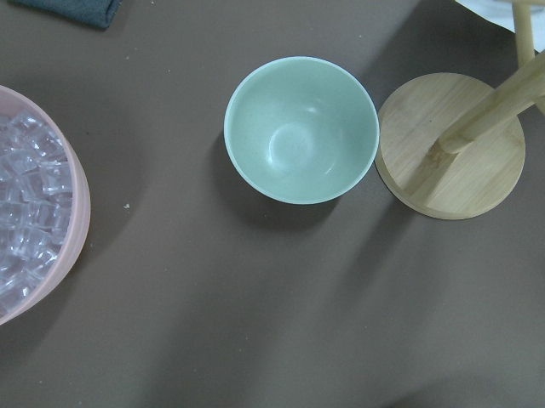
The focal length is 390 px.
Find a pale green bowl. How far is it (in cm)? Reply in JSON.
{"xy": [301, 123], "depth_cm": 38.7}
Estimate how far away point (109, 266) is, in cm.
37.3
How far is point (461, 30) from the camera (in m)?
0.420
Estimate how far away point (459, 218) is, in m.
0.382
